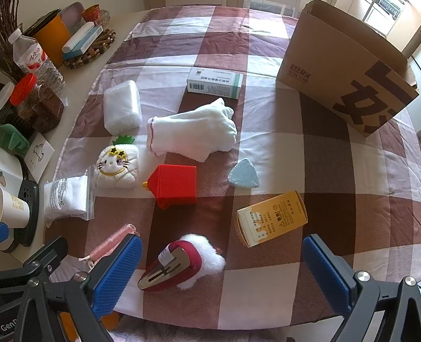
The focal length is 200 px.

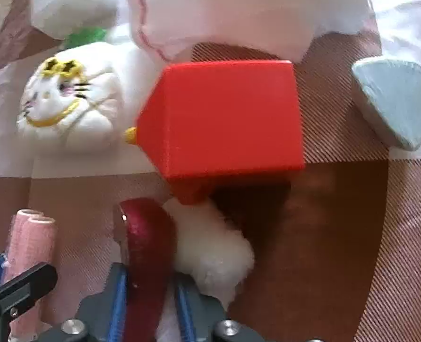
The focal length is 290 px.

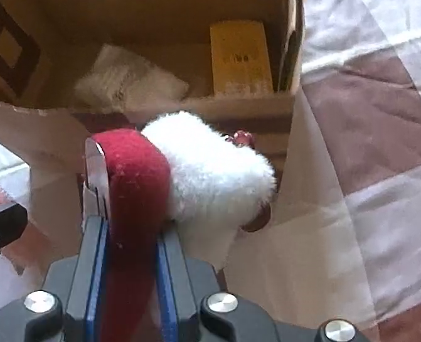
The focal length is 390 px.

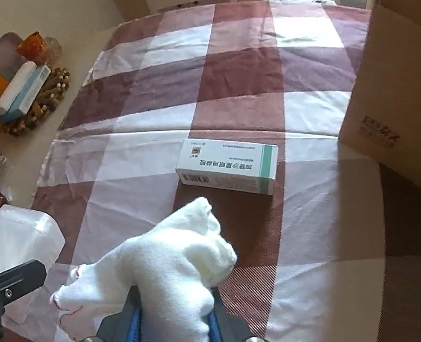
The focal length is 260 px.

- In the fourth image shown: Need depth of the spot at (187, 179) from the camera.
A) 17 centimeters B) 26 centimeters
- B
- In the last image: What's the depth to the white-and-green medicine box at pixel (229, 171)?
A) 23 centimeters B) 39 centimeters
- A
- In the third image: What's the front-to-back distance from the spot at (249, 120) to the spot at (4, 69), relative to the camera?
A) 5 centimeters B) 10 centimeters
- B
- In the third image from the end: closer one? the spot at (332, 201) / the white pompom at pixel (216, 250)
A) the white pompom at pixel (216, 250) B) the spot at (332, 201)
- A
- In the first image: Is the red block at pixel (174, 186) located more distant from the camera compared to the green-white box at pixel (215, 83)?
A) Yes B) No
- B
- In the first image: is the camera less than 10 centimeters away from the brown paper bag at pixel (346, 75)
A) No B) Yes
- A
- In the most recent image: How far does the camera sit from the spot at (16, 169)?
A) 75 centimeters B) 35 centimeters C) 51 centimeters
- B
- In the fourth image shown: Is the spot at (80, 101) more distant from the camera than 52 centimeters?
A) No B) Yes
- A
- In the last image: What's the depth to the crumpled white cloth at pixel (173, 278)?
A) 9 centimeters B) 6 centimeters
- A
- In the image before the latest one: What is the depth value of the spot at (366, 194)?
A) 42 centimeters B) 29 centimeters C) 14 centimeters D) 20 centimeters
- B
